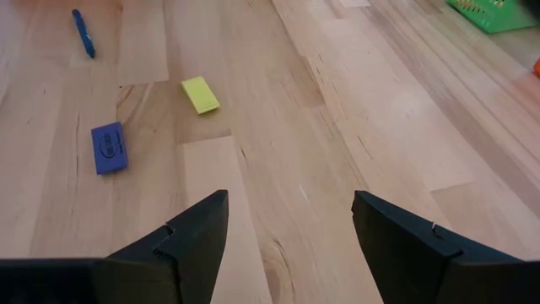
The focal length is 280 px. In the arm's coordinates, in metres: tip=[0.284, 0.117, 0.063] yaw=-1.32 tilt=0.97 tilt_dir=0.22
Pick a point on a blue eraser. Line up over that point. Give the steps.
Blue eraser: pixel (107, 139)
Where the gripper would land: (278, 256)
Error right in the picture: about -0.132 m
Error up in the picture: about 0.082 m
Picture right, in the arm's axes = (cos(yaw), sin(yaw)) = (cos(-1.32), sin(-1.32)) = (0.248, -0.969)
Picture up, in the arm's axes = (-sin(yaw), cos(yaw)) = (0.969, 0.248)
Move = error right * picture right + error up * picture up = -0.132 * (0.248, -0.969) + 0.082 * (0.969, 0.248) = (0.047, 0.148) m
Target = tip + move = (0.284, 0.117) + (0.047, 0.148) = (0.331, 0.265) m
Length of the move = sqrt(0.047^2 + 0.148^2) = 0.155 m
Lined up already (within 0.02 m)? 0.155 >= 0.02, so no
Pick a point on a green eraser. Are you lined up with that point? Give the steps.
Green eraser: pixel (196, 87)
Where the gripper would land: (278, 256)
Error right in the picture: about -0.075 m
Error up in the picture: about 0.148 m
Picture right, in the arm's axes = (cos(yaw), sin(yaw)) = (cos(-1.32), sin(-1.32)) = (0.248, -0.969)
Picture up, in the arm's axes = (-sin(yaw), cos(yaw)) = (0.969, 0.248)
Move = error right * picture right + error up * picture up = -0.075 * (0.248, -0.969) + 0.148 * (0.969, 0.248) = (0.125, 0.109) m
Target = tip + move = (0.284, 0.117) + (0.125, 0.109) = (0.409, 0.226) m
Length of the move = sqrt(0.125^2 + 0.109^2) = 0.166 m
Lined up (within 0.02 m)? 0.166 >= 0.02, so no
